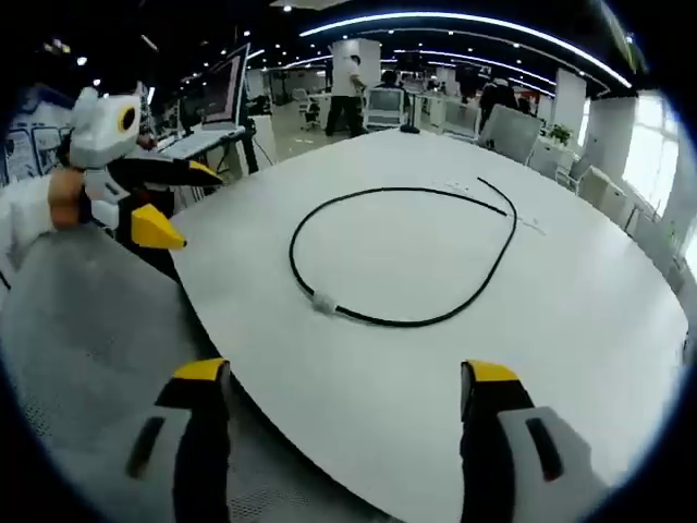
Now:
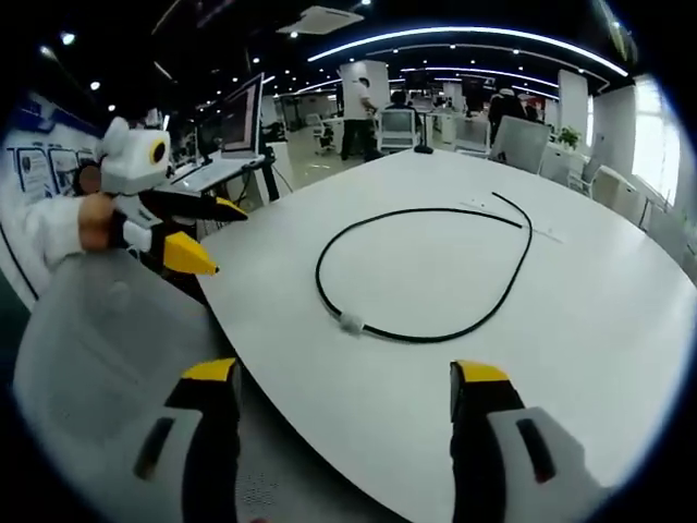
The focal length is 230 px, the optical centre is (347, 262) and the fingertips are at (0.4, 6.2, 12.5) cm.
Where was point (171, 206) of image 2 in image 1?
[142, 173]
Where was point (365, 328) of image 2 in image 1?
[338, 310]
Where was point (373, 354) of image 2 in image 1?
[346, 337]
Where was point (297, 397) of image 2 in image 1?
[271, 377]
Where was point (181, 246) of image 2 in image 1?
[148, 221]
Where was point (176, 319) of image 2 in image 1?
[150, 298]
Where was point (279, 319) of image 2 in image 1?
[251, 297]
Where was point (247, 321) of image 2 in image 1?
[219, 298]
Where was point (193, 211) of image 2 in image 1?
[165, 178]
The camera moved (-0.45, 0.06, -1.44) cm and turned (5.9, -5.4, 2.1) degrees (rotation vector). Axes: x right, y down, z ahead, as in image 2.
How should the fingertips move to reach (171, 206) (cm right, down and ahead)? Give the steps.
In image 1: (142, 173)
Lens distortion: too large to triangulate
Estimated depth ≈ 20.8 cm
Right of the camera ≈ -20.9 cm
Down from the camera ≈ -6.7 cm
From the fingertips = (right, down, depth) - fingertips = (-20.9, -6.7, 20.8) - (0.4, 6.2, 12.5) = (-21.3, -12.9, 8.3) cm
Would the fingertips close on that exact spot? no
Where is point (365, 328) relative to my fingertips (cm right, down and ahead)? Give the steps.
In image 1: (338, 310)
Lens distortion: small
With the camera's turn undone = (338, 310) rotated by (-5.9, 5.4, -2.1) degrees = (362, 335)
Disparity in y = 335 - 328 = 7 px, too small to triangulate
Estimated depth ≈ 27.6 cm
Right of the camera ≈ 2.2 cm
Down from the camera ≈ 8.2 cm
From the fingertips = (right, down, depth) - fingertips = (2.2, 8.2, 27.6) - (0.4, 6.2, 12.5) = (1.8, 2.0, 15.1) cm
Would the fingertips close on that exact spot? no
